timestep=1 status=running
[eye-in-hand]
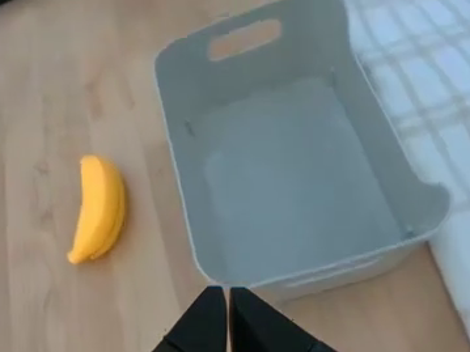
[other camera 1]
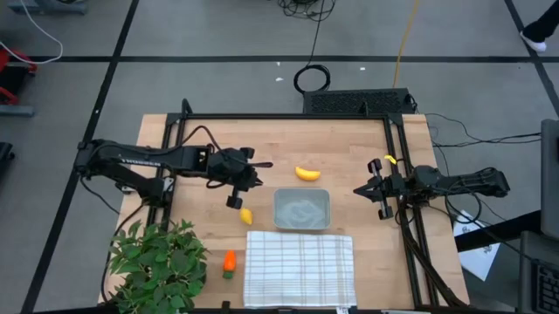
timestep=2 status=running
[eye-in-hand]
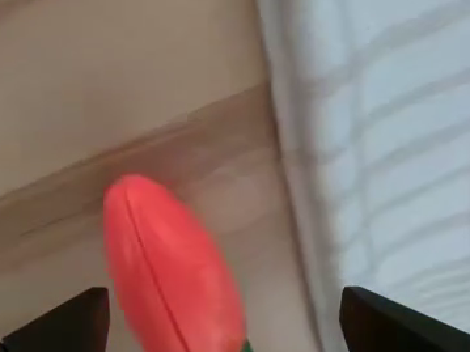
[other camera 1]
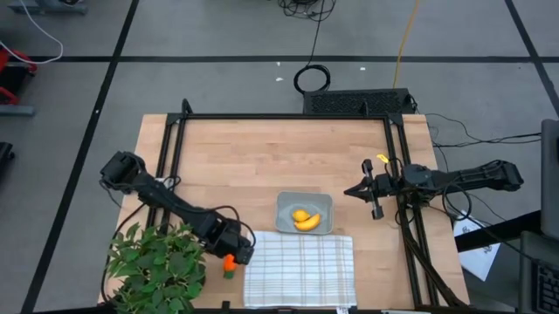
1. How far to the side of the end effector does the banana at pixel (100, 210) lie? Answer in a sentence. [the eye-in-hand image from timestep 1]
The TCP must translate sideways to align with the banana at pixel (100, 210), by 3.2 inches left.
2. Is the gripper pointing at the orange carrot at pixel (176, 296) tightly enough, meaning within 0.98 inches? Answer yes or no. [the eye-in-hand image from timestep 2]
yes
